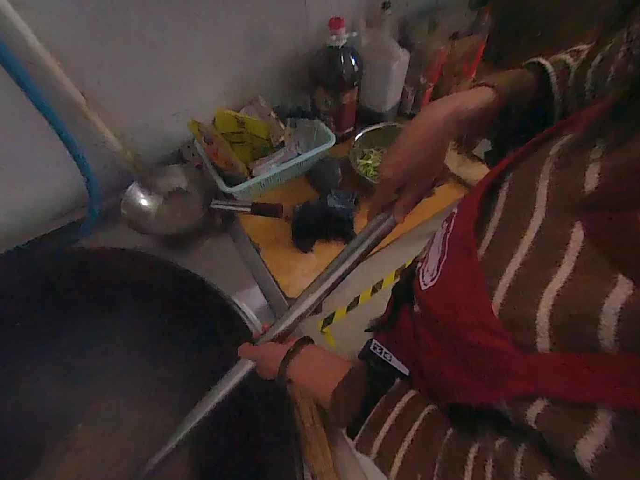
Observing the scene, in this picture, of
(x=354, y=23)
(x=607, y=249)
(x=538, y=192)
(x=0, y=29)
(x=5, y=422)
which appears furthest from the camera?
(x=354, y=23)

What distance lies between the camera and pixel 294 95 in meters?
0.926

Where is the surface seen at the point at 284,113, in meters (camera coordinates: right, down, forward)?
(-0.122, -0.423, 0.960)

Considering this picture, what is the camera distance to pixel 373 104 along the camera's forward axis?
3.002 ft

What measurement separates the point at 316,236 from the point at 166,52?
0.595m

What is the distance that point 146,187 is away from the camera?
2.528ft

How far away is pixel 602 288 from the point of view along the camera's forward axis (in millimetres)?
165

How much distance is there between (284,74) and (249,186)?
36.1cm

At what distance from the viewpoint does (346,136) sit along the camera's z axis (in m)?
0.938

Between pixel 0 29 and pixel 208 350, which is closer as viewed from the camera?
pixel 0 29

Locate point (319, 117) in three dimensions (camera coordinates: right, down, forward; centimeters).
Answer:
(-0.5, -37.9, 89.1)

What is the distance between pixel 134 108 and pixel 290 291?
2.220ft

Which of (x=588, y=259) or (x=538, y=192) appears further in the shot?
(x=538, y=192)

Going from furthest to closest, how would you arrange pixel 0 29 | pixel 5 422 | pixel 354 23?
pixel 354 23, pixel 5 422, pixel 0 29

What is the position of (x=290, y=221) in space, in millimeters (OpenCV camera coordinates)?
(-83, -52, 786)

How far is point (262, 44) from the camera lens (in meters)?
0.745

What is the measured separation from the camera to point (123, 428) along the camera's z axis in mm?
675

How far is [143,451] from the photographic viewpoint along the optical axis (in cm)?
66.3

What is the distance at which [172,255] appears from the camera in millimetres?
712

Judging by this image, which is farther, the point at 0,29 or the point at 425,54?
the point at 425,54

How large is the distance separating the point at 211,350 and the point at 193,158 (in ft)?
1.803

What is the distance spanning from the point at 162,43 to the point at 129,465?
983mm

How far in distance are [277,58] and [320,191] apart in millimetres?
384
